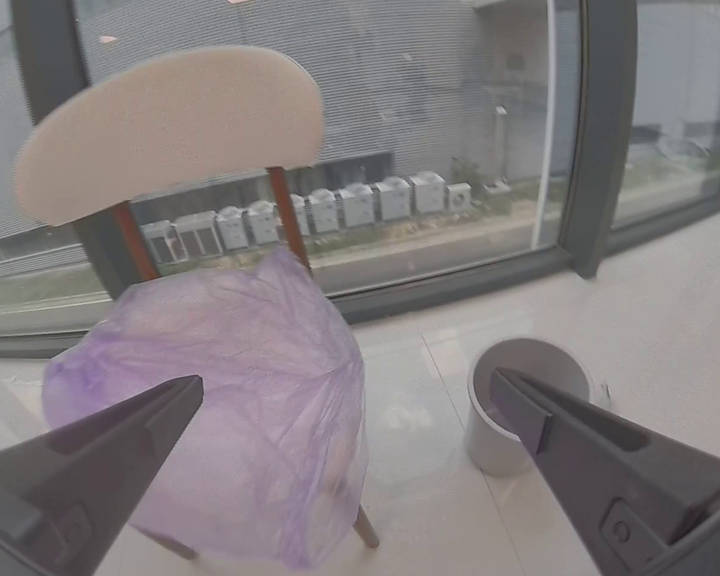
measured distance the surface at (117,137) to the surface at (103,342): 268 mm
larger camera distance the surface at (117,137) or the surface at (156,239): the surface at (156,239)
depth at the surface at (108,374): 293 mm
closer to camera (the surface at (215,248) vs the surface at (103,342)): the surface at (103,342)
